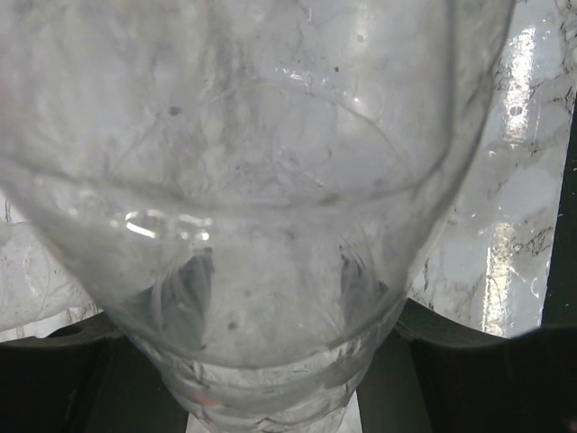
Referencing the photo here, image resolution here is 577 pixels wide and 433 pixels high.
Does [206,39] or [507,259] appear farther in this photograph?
[206,39]

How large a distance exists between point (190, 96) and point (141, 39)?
78 mm

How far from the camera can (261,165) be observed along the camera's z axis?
29.7 cm

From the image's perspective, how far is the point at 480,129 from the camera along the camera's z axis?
0.794ft

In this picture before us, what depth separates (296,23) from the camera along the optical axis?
0.908ft

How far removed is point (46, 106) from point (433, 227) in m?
0.40

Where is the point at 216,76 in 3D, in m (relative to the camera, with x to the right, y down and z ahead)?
(-0.063, -0.124, 0.301)

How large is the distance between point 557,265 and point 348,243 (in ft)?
0.47

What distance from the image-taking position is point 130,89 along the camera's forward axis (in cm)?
33.0

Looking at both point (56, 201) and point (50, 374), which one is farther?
point (56, 201)

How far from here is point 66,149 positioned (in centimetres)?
35.6

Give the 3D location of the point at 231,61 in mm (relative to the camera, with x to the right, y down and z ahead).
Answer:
(-50, -134, 296)

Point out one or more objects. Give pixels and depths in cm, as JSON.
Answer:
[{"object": "bottle", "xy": [252, 179], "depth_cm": 30.4}]

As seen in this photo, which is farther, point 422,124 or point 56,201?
point 56,201

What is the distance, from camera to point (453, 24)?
0.24 metres

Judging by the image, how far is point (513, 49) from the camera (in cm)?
23.3

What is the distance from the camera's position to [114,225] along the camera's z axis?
1.113 feet

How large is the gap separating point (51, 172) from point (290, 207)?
256 mm
